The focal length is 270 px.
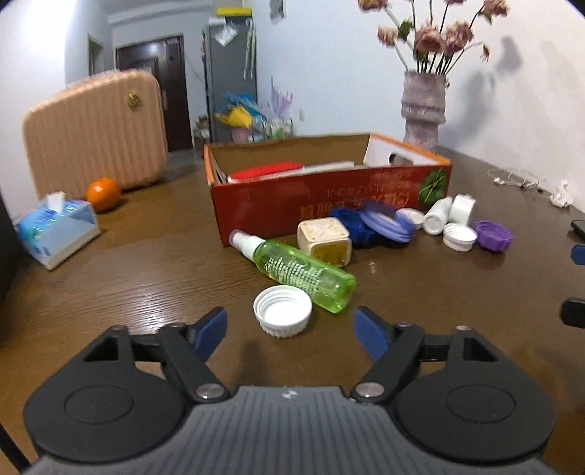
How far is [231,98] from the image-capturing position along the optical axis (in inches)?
99.87

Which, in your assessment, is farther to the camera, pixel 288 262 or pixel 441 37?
pixel 441 37

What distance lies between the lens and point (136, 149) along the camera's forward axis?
434 millimetres

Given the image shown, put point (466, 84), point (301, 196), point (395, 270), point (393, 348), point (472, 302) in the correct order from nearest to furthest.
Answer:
point (393, 348), point (472, 302), point (395, 270), point (301, 196), point (466, 84)

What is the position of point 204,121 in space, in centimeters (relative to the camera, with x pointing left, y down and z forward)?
(131.6, -185.0, 372.9)

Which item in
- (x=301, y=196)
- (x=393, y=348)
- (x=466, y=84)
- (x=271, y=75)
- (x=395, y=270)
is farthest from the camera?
(x=271, y=75)

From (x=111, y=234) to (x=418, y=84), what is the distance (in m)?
0.777

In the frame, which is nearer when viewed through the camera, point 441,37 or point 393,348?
point 393,348

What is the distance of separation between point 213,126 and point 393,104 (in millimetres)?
2401

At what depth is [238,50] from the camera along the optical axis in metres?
2.437

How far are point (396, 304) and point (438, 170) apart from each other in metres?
0.223

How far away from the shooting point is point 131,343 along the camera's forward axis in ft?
0.255

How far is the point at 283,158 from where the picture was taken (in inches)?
18.99

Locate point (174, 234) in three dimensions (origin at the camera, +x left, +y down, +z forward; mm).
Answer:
(145, -11, 319)

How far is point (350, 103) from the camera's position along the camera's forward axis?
132.9 centimetres

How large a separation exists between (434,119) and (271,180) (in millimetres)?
617

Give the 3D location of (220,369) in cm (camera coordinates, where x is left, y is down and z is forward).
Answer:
(4.6, 8.3, 16.2)

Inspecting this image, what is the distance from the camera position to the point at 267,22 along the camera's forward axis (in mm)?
2011

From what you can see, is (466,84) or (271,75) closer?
(466,84)

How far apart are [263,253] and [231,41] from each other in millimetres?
3136

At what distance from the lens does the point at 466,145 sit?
73.8 cm

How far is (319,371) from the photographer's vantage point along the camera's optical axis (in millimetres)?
161

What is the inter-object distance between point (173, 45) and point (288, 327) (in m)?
4.982
